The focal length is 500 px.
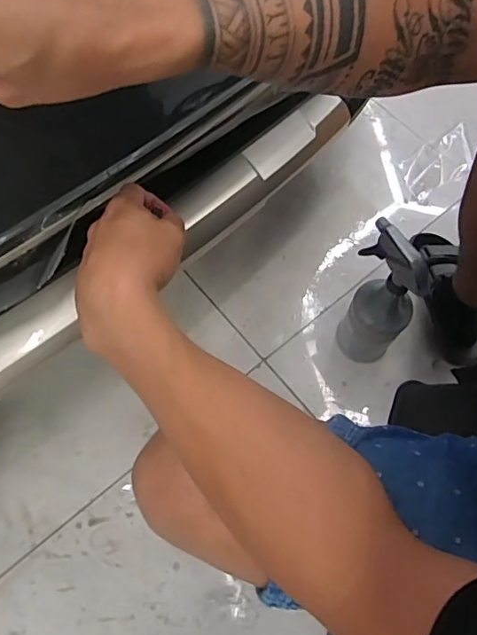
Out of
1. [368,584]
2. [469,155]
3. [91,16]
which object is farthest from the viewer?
[469,155]

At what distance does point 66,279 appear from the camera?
1.871 feet

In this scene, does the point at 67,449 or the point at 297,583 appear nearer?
the point at 297,583

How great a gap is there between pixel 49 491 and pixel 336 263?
0.636 m

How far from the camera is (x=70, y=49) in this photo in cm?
22.2

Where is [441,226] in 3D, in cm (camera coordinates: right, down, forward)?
(42.7, -19.1, 101.6)

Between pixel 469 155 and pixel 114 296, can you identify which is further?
pixel 469 155

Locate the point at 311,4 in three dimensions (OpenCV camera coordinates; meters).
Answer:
(0.040, -0.169, 0.258)

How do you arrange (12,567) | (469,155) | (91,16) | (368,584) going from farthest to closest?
(469,155)
(12,567)
(368,584)
(91,16)

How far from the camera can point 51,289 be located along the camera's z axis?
569mm

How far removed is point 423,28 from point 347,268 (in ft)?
2.354

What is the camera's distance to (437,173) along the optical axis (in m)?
1.061

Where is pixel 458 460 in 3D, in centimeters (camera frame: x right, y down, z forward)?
(17.9, 11.5, 40.4)

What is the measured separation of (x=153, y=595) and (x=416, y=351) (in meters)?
0.569

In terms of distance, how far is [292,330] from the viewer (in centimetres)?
91.5

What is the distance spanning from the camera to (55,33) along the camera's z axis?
215 mm

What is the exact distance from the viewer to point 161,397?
28.2cm

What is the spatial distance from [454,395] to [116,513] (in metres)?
0.528

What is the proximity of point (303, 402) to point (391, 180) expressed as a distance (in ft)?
1.810

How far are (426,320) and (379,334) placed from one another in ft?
0.617

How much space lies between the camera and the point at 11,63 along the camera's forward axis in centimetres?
21.5

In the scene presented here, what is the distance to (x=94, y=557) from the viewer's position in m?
0.763

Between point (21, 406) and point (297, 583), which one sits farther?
point (21, 406)
